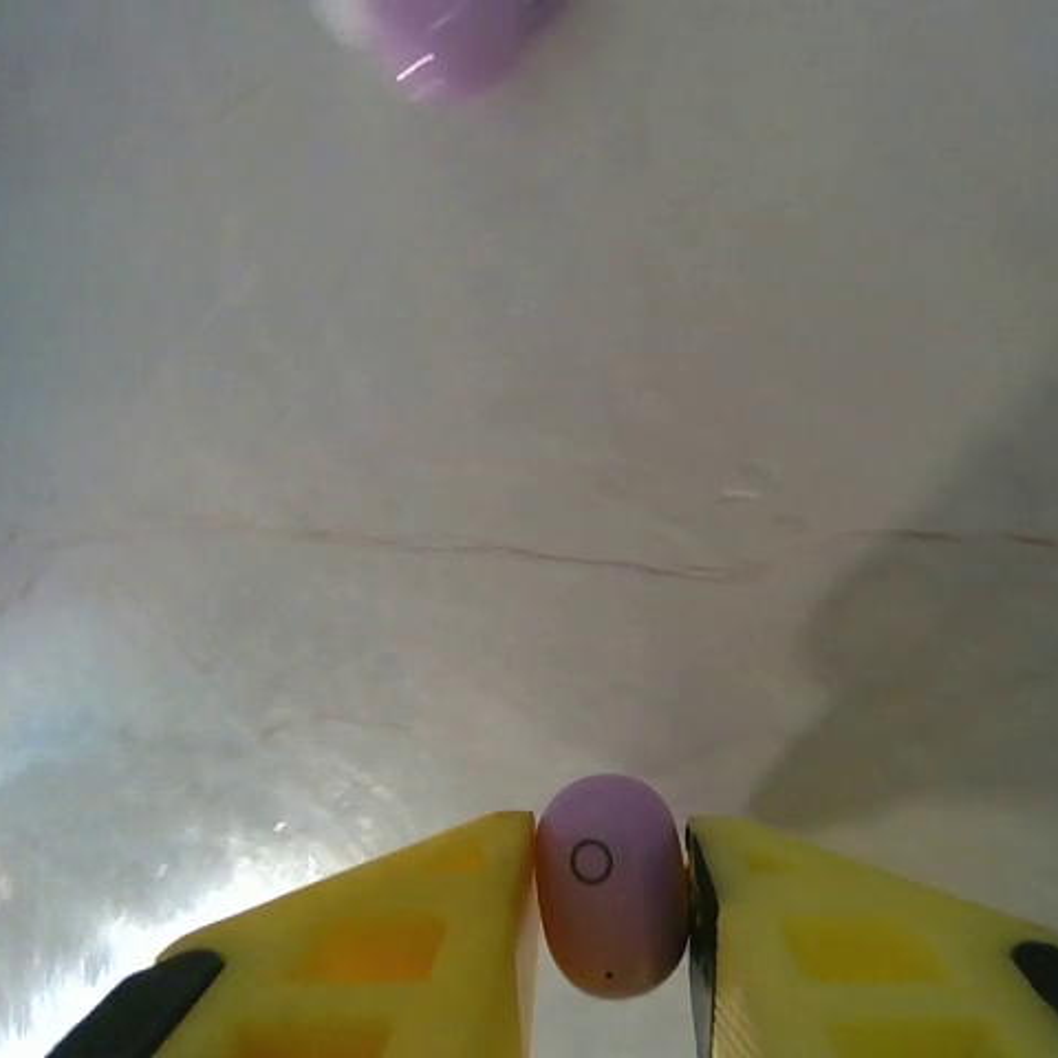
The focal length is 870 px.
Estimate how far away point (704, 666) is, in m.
0.095
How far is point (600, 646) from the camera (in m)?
0.101
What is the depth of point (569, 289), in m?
0.090
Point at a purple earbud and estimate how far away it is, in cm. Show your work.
Location: (609, 884)
Edges: (598, 774), (627, 997)
Span in pixels = sqrt((627 - 598)^2 + (997 - 774)^2) = 225 px
True span ≈ 2.2 cm
Distance from the camera = focal length * true span / span in pixels = 870 * 2.2 / 225 = 8.5 cm
